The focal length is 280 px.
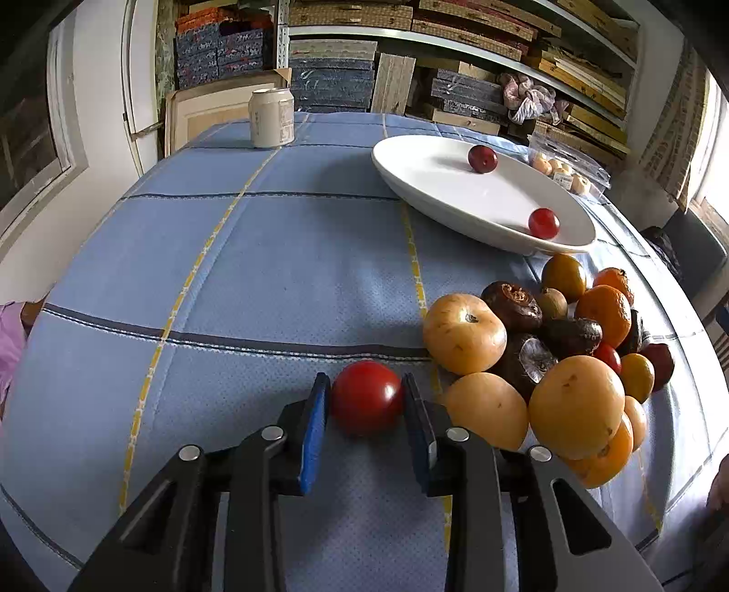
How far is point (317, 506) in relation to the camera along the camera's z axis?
0.307 feet

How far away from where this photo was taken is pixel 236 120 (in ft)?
1.461

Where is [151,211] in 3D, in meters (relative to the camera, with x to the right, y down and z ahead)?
(-0.216, -0.099, 0.207)

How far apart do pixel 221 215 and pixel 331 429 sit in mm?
202

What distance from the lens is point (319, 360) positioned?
0.456 feet

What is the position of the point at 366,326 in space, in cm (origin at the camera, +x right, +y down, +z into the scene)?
(0.0, 0.9, 15.5)

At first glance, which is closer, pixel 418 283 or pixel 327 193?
pixel 418 283

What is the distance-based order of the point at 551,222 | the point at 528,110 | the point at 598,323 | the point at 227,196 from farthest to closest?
the point at 528,110, the point at 227,196, the point at 551,222, the point at 598,323

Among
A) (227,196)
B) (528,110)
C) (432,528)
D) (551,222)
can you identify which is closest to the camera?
(432,528)

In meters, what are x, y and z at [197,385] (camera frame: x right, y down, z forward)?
(-0.086, 0.039, 0.120)

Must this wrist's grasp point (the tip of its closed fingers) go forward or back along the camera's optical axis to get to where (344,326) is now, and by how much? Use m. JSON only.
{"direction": "forward", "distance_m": 0.023}

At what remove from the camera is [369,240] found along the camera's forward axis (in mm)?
205

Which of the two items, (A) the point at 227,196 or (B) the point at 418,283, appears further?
(A) the point at 227,196

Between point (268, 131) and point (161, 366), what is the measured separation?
1.087 ft

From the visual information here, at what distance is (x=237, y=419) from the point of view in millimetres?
114

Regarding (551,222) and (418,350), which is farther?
(551,222)

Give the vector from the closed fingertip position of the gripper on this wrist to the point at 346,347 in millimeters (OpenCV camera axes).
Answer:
(-10, -15, 15)

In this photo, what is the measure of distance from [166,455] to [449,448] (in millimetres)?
124

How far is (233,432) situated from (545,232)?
27.7cm

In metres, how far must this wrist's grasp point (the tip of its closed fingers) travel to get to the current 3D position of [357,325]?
0.036

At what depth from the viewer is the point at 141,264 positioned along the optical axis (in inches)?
6.50

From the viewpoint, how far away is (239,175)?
10.48 inches

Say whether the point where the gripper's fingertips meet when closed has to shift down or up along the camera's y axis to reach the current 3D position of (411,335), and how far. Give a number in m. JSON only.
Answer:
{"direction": "up", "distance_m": 0.020}

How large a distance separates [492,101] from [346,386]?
1.470m

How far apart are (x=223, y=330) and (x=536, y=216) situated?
26.4 cm

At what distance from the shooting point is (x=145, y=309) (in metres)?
0.143

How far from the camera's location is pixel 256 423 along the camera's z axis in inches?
4.50
